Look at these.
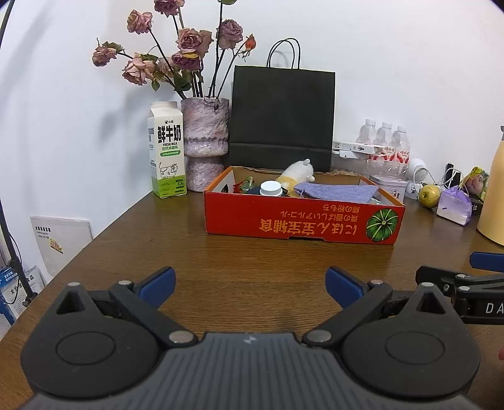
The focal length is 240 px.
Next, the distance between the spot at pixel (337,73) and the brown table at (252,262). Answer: About 0.606 m.
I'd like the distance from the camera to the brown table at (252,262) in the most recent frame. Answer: About 0.307 m.
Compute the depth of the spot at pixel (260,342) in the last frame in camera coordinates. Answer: About 0.057 m.
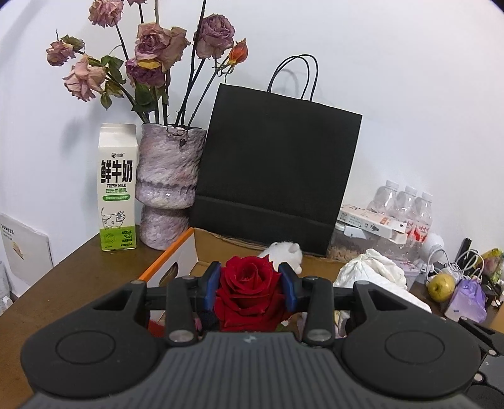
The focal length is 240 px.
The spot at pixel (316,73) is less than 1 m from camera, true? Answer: Yes.
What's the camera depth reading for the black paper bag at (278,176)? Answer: About 0.390 m.
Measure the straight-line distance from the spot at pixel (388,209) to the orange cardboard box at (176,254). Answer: About 0.468 m.
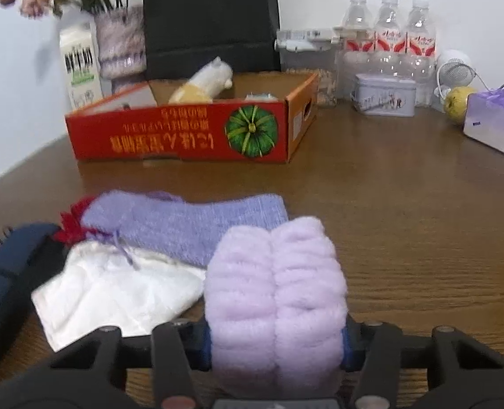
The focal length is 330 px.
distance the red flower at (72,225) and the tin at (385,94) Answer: About 0.498 m.
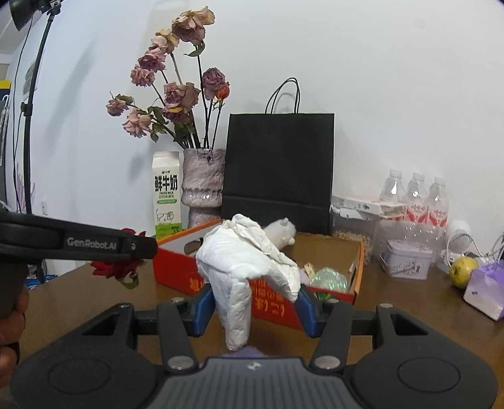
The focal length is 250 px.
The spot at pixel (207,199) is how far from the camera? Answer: About 0.606 m.
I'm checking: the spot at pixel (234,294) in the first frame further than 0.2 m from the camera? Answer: Yes.
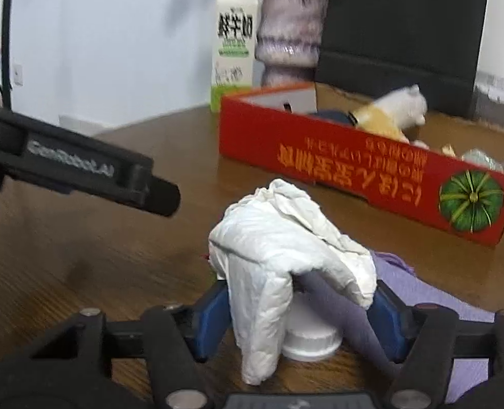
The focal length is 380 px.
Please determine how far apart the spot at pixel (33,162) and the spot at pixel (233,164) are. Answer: About 0.314 m.
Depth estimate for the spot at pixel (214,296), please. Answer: About 0.117 m.
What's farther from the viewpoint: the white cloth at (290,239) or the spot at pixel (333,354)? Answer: The spot at pixel (333,354).
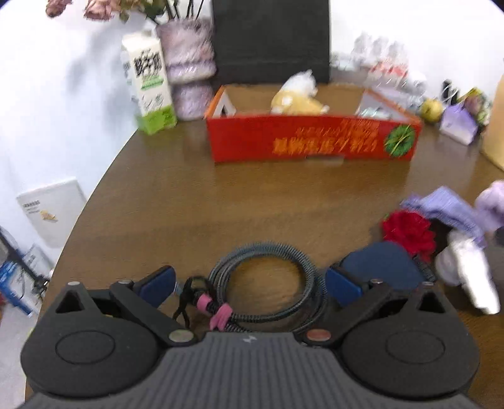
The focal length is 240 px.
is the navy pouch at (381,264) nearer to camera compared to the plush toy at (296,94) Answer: Yes.
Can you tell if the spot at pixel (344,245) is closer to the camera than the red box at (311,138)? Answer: Yes.
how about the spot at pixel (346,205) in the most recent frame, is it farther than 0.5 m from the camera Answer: No.
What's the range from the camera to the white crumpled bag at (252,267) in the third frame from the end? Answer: About 0.114 m.
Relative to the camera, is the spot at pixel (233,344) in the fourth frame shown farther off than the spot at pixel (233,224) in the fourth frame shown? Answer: No.
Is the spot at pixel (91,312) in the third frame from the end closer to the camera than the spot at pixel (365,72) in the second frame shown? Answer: Yes.
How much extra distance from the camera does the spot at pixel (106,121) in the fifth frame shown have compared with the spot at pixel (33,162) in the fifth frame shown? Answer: About 0.974 m.
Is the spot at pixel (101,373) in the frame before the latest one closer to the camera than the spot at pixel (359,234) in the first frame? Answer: Yes.
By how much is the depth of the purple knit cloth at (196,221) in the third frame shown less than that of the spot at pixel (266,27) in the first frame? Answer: 0.293 m.
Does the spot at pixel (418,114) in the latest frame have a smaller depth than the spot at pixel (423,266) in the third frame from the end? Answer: No.
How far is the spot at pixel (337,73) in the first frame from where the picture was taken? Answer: About 0.581 m.
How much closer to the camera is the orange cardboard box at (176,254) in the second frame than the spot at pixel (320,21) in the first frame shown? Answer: 0.185 m.
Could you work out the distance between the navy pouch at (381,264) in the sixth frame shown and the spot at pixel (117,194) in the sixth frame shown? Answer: About 0.327 m.
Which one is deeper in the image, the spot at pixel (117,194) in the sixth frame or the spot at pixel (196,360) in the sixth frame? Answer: The spot at pixel (117,194) in the sixth frame.
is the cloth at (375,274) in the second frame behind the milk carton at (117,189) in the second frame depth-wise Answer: No.
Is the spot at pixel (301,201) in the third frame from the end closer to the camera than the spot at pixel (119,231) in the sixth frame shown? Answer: No.
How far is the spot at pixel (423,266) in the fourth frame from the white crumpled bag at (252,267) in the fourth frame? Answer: About 0.493 m.
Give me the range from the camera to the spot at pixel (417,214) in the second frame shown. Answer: About 0.480 m.
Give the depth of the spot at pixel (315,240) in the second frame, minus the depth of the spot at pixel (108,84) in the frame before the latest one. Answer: -0.626 m.
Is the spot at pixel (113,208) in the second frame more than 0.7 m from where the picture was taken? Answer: No.
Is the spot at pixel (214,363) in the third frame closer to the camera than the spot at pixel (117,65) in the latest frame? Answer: Yes.
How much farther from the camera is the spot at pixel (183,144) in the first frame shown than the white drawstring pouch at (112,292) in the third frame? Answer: 0.376 m.
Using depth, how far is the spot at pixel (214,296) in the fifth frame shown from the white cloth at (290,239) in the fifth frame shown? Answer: About 0.030 m.
